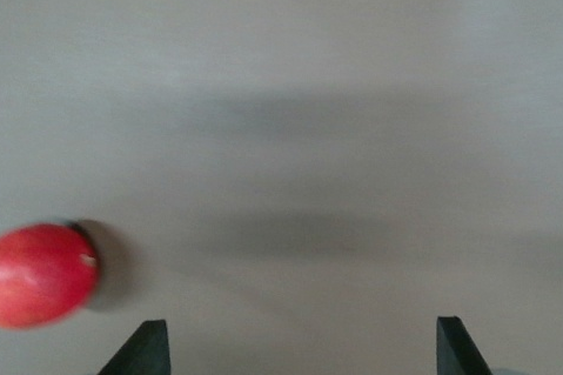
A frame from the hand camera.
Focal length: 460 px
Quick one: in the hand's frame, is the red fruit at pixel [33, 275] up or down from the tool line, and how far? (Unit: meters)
Down by 0.04 m.
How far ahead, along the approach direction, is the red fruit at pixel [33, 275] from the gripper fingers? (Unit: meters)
Approximately 0.15 m.
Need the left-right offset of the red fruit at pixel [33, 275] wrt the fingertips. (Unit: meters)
Left by 0.20 m.
